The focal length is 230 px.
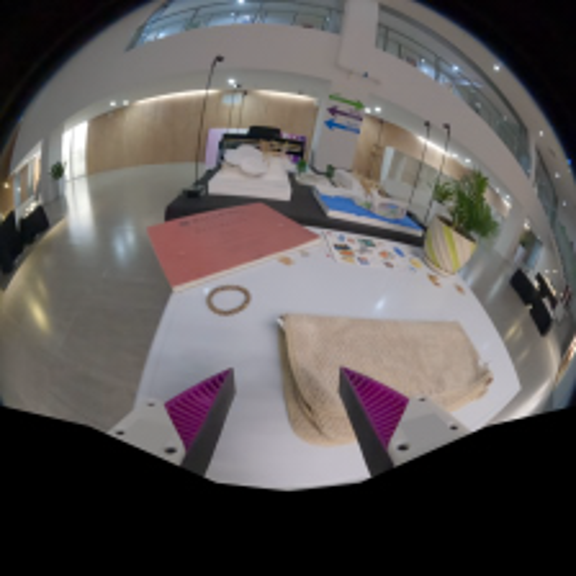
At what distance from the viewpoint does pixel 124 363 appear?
3.119 ft

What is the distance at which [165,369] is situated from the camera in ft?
0.807

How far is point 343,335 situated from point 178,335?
0.238m

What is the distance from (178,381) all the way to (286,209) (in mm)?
683

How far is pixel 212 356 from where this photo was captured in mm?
279

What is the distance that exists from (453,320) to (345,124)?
11.459 ft

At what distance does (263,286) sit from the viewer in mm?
404

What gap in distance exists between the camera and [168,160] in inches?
175.04

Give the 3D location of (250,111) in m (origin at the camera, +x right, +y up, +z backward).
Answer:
(-0.886, 4.122, -4.027)

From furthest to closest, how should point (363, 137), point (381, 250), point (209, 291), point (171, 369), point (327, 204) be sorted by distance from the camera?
point (363, 137) → point (327, 204) → point (381, 250) → point (209, 291) → point (171, 369)

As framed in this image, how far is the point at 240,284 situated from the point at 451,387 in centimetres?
40.7

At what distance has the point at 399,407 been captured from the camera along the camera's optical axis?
9.2cm

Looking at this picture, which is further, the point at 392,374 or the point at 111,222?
the point at 111,222

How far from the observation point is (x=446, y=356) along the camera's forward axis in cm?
30.6

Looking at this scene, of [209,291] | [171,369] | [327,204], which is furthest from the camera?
[327,204]

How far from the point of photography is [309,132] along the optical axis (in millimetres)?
4509

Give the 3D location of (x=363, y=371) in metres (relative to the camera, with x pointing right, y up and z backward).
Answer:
(0.100, -0.112, -0.273)

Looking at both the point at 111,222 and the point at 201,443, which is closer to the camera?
the point at 201,443

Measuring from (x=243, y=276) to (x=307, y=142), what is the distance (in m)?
5.520

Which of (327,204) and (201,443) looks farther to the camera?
(327,204)

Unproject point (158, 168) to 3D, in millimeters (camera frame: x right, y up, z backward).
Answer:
(-3159, 2880, -4203)

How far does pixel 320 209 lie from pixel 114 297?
59.25 inches

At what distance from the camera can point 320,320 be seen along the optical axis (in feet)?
1.085
